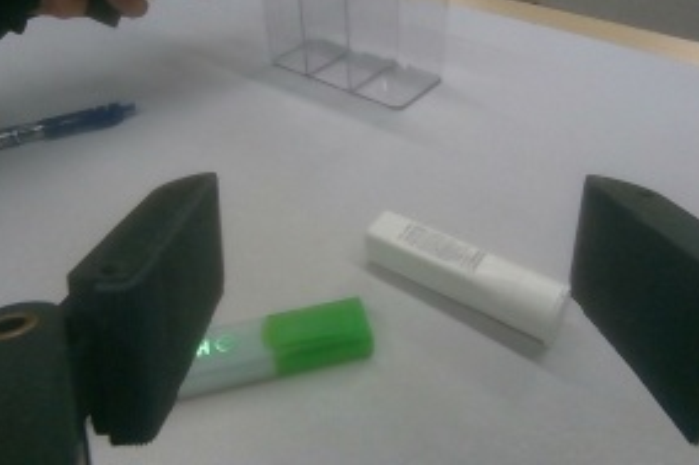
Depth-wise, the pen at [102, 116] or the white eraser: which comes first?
white eraser
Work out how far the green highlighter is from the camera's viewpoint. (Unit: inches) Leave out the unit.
8.1
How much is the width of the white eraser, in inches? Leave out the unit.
0.9
